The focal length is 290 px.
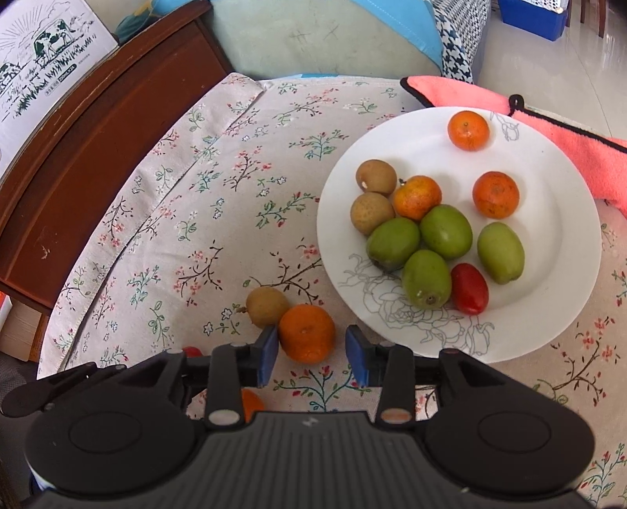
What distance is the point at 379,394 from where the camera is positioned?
14.7 centimetres

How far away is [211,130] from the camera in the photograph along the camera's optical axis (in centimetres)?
33.7

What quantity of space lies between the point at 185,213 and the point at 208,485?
0.918 ft

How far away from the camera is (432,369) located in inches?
3.28

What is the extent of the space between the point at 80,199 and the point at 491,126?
42.8cm

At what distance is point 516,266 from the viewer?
0.128 meters

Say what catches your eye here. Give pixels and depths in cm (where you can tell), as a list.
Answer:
- white plate (557, 219): 14.0 cm
- pink towel (580, 141)
- longan (267, 305): 17.3 cm
- orange (307, 333): 13.7 cm

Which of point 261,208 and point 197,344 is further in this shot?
point 261,208

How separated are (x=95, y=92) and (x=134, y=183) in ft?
0.418

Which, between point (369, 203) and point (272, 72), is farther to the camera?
point (272, 72)

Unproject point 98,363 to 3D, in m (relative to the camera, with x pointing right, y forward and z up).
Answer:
(-0.216, 0.230, -0.103)

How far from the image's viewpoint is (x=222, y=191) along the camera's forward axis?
0.271 m

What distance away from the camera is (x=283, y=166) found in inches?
10.37

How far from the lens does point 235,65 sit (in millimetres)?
384

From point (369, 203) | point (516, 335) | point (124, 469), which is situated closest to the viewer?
point (124, 469)

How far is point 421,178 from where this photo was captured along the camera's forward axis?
16.4cm

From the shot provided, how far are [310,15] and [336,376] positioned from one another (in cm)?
37.8

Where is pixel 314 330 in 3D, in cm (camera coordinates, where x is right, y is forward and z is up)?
(0.3, 13.7, -3.2)
